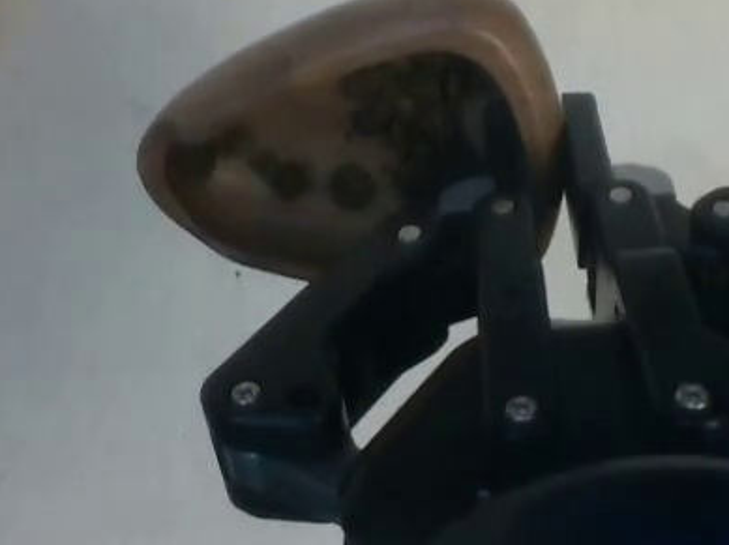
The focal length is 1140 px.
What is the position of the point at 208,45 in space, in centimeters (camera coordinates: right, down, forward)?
(-5.6, -8.1, 41.6)

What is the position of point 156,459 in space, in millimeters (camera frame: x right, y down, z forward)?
(-98, 88, 537)

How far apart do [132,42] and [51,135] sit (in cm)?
4.7

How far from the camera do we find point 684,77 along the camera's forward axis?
0.475 m

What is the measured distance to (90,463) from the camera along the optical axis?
1.735ft

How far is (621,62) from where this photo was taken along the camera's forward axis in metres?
0.463

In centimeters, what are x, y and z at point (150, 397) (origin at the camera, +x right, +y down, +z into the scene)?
(-9.6, 5.6, 51.3)

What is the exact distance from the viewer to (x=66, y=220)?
447 millimetres

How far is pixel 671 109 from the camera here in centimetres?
48.3

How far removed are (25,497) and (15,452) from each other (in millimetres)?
30

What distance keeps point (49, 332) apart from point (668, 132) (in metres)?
0.275

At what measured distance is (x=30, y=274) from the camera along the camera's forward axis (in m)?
0.458

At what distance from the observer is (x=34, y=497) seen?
0.533 meters

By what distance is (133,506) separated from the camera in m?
0.553

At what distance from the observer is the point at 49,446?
516 mm
